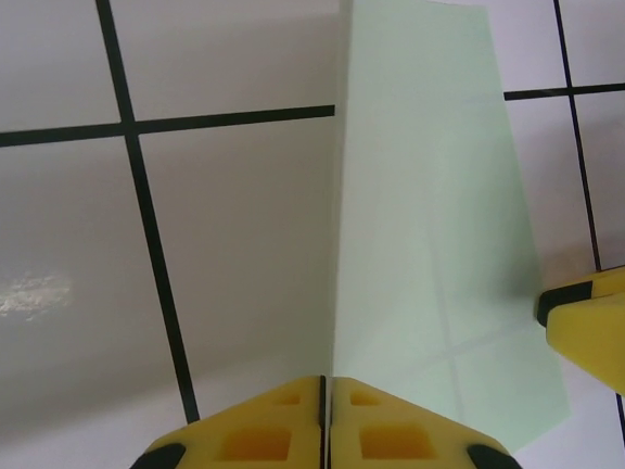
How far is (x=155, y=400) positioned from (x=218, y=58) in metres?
0.107

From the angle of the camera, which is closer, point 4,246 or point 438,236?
point 4,246

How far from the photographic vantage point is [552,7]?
7.97 inches

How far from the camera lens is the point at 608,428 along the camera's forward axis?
20.8 centimetres

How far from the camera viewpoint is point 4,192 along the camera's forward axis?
11.4cm

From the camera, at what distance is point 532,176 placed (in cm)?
19.3

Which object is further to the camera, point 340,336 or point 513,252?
point 513,252

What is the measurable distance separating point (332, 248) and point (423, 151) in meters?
0.055

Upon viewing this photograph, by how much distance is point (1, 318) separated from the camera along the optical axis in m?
0.113

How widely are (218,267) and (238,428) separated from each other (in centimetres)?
7.2

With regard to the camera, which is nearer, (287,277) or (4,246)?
(4,246)

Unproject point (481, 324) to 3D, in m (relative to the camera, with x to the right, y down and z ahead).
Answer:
(0.071, 0.038, 0.178)

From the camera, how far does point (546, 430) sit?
0.191m

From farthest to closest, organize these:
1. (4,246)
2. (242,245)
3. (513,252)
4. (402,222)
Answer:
(513,252) → (402,222) → (242,245) → (4,246)

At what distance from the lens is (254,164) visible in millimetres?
142

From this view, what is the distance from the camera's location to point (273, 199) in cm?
14.4

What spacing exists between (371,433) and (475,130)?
0.148 m

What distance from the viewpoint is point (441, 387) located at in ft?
0.552

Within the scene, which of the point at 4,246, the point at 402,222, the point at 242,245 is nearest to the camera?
the point at 4,246

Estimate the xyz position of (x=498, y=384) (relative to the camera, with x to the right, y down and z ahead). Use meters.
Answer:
(0.080, 0.064, 0.180)

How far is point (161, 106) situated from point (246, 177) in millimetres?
33

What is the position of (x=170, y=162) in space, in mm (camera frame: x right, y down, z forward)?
(-43, -22, 131)

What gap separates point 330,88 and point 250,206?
52 millimetres
